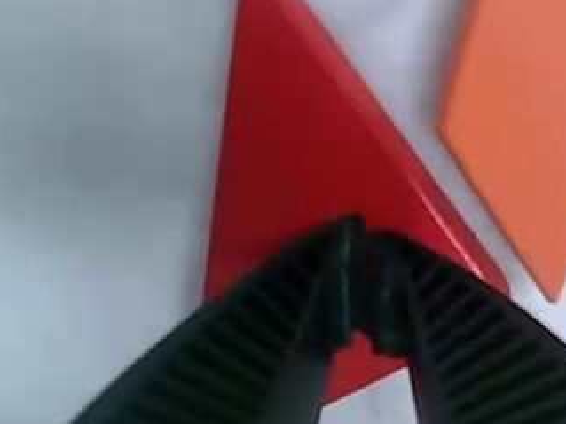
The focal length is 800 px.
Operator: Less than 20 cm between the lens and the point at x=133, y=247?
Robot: Yes
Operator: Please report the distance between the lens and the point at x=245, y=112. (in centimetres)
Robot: Approximately 11.8 cm
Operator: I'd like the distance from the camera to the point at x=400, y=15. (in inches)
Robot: Approximately 4.2 in
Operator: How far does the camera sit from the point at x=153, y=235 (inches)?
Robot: Approximately 5.3 in
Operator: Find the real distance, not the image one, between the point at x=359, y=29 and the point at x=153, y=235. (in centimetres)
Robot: Approximately 4.9 cm
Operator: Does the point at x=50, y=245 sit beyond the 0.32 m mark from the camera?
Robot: No
